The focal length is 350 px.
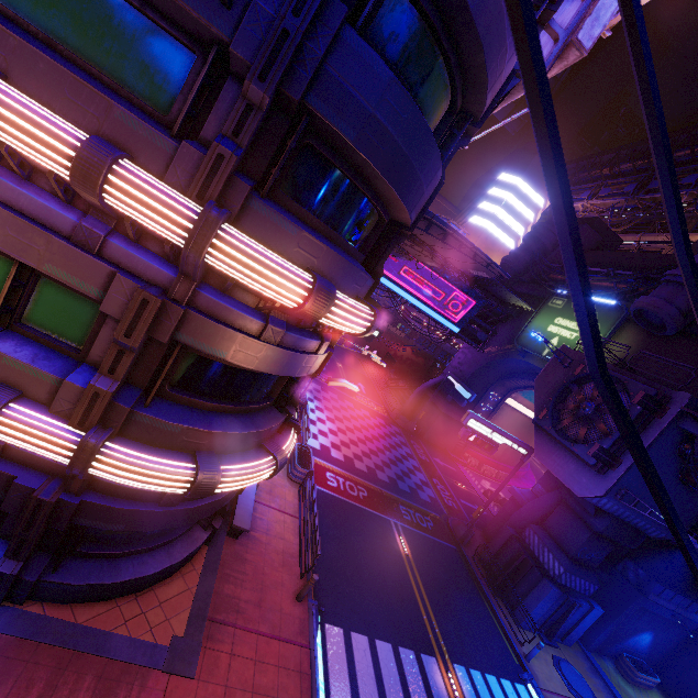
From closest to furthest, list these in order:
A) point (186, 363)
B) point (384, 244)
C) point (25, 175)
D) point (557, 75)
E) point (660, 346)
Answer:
point (25, 175), point (186, 363), point (384, 244), point (660, 346), point (557, 75)

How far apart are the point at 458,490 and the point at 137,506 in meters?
27.3

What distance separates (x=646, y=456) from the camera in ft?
2.69

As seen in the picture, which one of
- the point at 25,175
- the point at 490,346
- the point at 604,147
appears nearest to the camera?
the point at 25,175

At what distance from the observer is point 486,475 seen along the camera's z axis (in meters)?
38.2

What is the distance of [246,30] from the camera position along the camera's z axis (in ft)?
17.3

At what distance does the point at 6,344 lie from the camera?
6.39 metres

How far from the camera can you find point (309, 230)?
268 inches

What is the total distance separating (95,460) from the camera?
6.51 metres

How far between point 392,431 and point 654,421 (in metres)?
21.0

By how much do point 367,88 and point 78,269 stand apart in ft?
19.1

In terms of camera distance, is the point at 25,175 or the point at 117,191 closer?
the point at 117,191

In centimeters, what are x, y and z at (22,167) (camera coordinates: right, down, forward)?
(-535, -297, 578)

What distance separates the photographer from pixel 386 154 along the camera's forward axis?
6.66 m

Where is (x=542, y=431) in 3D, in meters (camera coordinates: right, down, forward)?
(10.65, 4.55, 19.33)

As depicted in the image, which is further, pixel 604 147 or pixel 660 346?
pixel 604 147

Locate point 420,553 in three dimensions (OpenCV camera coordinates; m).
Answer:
(3.76, 10.76, 18.47)

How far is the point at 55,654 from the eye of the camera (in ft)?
24.1

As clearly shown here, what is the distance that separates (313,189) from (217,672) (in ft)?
38.0

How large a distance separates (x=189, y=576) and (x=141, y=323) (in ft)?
27.3

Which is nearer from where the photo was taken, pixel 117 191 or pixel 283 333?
pixel 117 191

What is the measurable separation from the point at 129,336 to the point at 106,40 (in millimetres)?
4831

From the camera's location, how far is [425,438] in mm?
36561
